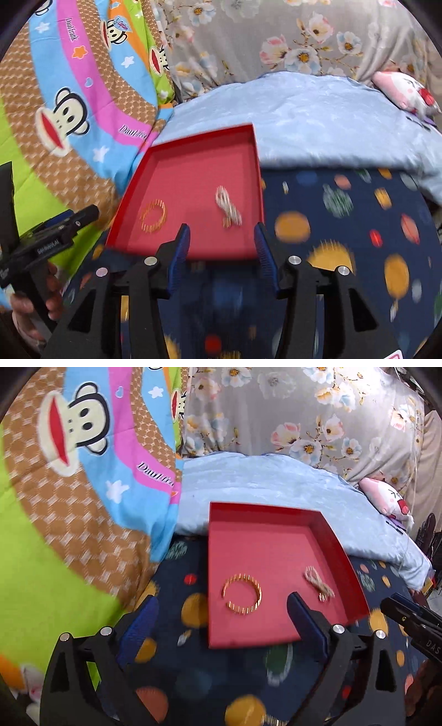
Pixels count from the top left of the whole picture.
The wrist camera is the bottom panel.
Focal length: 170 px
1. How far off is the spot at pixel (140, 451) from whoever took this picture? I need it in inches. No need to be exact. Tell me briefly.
The range from the camera to the spot at pixel (140, 451) is 15 inches.
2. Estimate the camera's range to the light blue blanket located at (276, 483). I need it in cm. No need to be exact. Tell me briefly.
In camera coordinates, the light blue blanket located at (276, 483) has a depth of 63 centimeters.
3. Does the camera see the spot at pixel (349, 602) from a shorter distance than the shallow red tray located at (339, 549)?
yes
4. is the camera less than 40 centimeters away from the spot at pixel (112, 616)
yes
